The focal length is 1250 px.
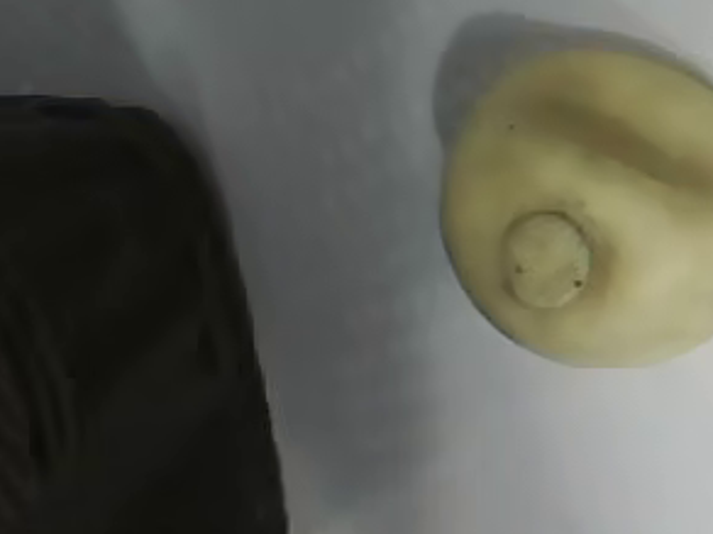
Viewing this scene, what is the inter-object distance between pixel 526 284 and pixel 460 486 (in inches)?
3.24

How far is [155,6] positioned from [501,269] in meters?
0.10

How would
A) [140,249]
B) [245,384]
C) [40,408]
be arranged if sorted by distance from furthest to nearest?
[245,384] > [140,249] > [40,408]

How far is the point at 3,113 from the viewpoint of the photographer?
0.24 metres

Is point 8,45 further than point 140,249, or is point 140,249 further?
point 8,45

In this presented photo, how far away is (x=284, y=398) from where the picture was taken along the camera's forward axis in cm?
29.8

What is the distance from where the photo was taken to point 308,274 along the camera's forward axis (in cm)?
28.4

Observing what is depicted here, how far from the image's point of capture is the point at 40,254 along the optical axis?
21.2cm

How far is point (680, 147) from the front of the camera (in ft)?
0.72

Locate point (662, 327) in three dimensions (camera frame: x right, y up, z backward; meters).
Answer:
(0.053, -0.011, -0.215)

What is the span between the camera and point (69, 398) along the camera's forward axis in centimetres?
20.9

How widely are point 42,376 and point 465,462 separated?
0.366ft

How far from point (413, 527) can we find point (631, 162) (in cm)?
11.6

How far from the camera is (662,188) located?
213 millimetres

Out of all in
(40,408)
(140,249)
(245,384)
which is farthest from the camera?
(245,384)

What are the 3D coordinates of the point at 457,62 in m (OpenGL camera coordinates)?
(0.020, 0.042, -0.252)

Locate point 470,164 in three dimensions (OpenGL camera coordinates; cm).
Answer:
(2.1, 1.9, -23.0)

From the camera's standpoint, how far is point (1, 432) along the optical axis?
7.62 inches

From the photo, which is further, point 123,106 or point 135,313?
point 123,106

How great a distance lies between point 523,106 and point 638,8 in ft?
0.10

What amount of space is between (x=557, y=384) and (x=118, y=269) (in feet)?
0.31

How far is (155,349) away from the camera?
0.795 ft

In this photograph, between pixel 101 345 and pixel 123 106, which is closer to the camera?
pixel 101 345
